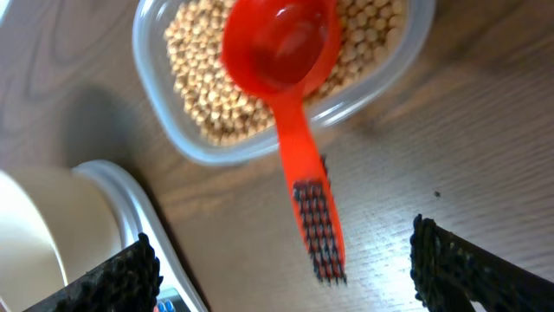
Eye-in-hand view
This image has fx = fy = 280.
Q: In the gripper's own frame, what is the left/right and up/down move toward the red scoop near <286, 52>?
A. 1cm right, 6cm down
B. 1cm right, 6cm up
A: B. 1cm right, 6cm up
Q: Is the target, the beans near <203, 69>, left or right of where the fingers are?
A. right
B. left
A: B. left
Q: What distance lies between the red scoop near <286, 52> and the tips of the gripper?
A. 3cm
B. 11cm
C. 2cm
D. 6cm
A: B. 11cm
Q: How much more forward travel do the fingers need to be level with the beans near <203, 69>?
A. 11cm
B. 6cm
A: A. 11cm
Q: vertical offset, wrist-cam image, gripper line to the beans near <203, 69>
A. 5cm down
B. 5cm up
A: B. 5cm up
